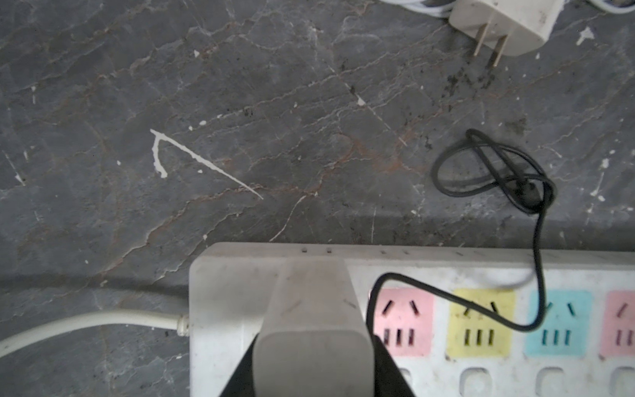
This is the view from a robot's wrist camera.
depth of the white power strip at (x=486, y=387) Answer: 132 mm
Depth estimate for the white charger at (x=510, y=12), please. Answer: 122 mm
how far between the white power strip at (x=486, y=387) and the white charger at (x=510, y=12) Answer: 175 mm
